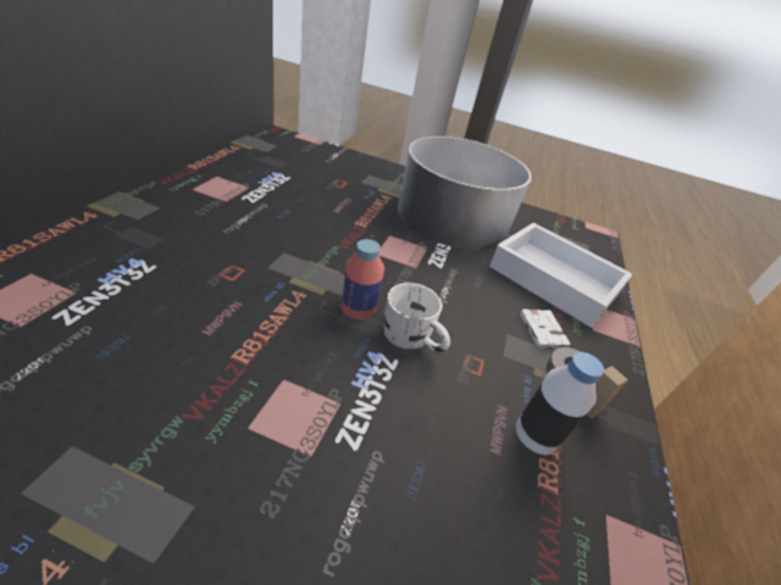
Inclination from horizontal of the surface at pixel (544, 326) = 0 deg
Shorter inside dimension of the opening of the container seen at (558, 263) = 12 centimetres
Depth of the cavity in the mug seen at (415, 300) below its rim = 5 centimetres
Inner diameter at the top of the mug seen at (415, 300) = 7 centimetres
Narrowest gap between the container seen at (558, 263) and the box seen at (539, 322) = 4 centimetres
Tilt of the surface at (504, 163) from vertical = 0 deg
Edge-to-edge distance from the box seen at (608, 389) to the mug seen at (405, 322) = 18 centimetres
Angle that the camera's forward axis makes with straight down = 51 deg
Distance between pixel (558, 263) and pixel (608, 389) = 34 centimetres
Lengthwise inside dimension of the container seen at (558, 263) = 18 centimetres
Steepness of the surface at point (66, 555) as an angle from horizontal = 0 deg
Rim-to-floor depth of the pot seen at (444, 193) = 12 centimetres
